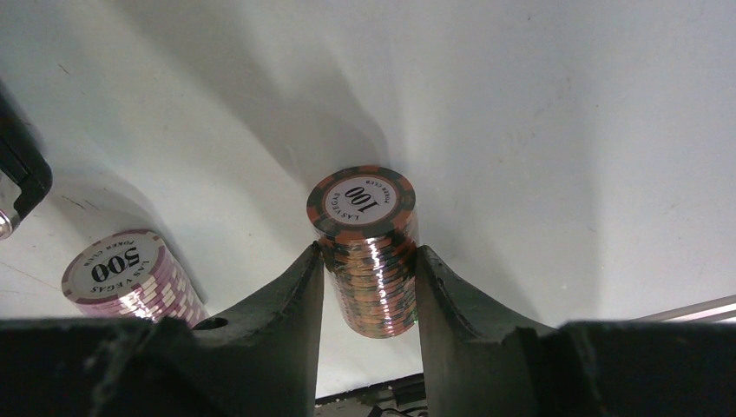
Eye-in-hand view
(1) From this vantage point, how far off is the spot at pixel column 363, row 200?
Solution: 13.5 centimetres.
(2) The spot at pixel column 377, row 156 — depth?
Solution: 15.0 centimetres.
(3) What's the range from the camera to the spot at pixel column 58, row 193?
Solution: 15.7 centimetres.
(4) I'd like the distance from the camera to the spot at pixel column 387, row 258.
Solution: 13.1 centimetres.
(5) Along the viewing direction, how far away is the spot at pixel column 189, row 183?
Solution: 15.5 centimetres.
